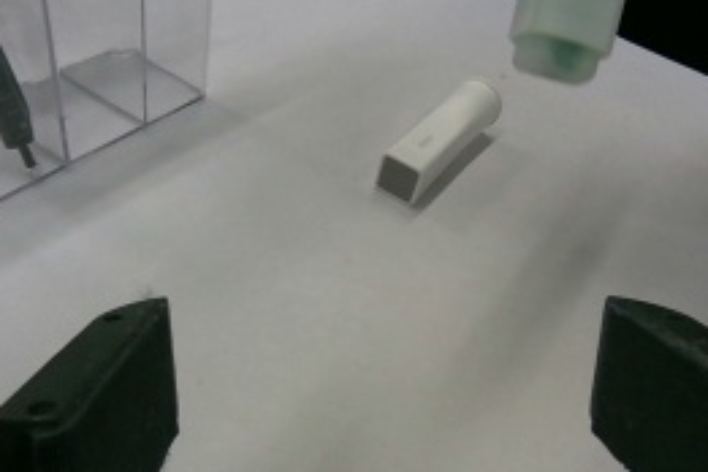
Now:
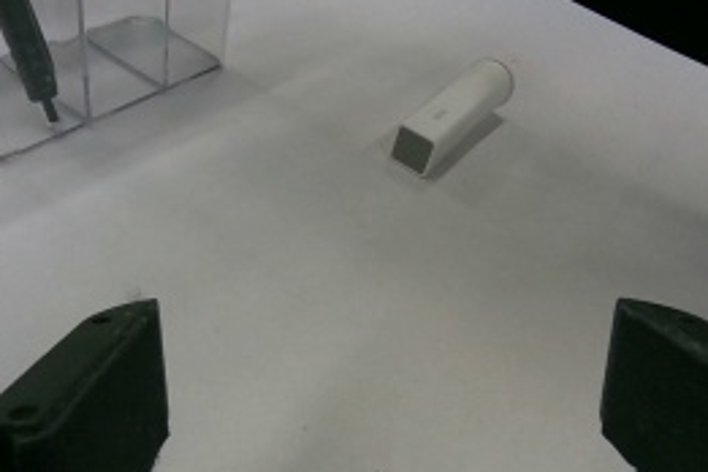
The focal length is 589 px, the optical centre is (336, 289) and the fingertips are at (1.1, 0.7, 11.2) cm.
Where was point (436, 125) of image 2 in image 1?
[422, 153]
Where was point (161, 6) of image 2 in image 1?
[138, 38]
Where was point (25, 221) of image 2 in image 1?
[3, 273]
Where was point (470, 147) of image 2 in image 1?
[458, 171]
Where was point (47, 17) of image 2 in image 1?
[19, 58]
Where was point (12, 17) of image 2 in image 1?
out of view
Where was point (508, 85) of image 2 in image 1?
[495, 106]
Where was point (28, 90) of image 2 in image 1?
[3, 136]
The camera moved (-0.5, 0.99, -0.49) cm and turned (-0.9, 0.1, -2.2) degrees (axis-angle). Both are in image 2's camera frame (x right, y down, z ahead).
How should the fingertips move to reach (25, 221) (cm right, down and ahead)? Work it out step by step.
In image 1: (3, 273)
Lens distortion: small
Without the rotation = (3, 273) rotated by (0.9, -0.1, 2.2) degrees = (2, 251)
Disparity in y = 251 - 221 = 30 px
Pixels from centre = 251 - 289 = -38 px
Depth = (focal length · move down - pixels from centre · move ahead) / disparity = (589 · 0.99 - (-38) · (-0.49)) / 30 = (583.11 - 18.62) / 30 = 564.49 / 30 = 18.8 cm
Right of the camera = (x - centre x) · depth / focal length = (25 - 336) · 18.8 / 589 = -9.9 cm
Down from the camera = (y - centre y) · depth / focal length = (221 - 289) · 18.8 / 589 = -2.2 cm
Offset = (right, down, depth) - fingertips = (-9.9, -2.2, 18.8) - (1.1, 0.7, 11.2) = (-11.0, -2.9, 7.6) cm
Between the fingers? no
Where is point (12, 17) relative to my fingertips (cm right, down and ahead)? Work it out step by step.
In image 1: out of view, so can't triangulate
Depth by eye ≈ 18.0 cm
Right of the camera = (x - centre x) · depth / focal length = (12 - 336) · 18.0 / 589 = -9.9 cm
Down from the camera = (y - centre y) · depth / focal length = (17 - 289) · 18.0 / 589 = -8.3 cm
Offset = (right, down, depth) - fingertips = (-9.9, -8.3, 18.0) - (1.1, 0.7, 11.2) = (-11.0, -9.0, 6.8) cm
Between the fingers? no
